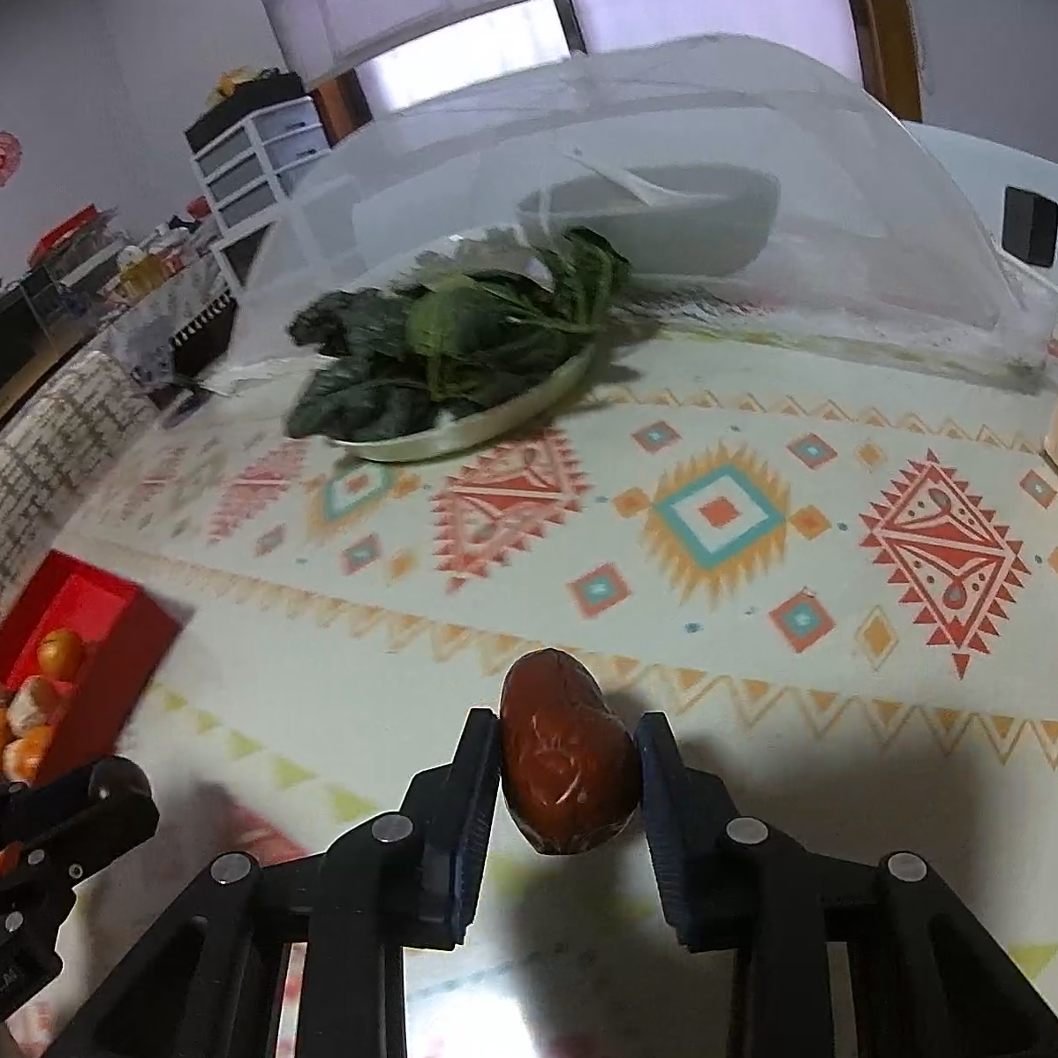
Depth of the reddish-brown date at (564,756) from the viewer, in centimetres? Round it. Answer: About 10 cm from the camera.
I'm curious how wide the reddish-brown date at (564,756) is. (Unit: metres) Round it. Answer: I'd put it at 0.03 m.
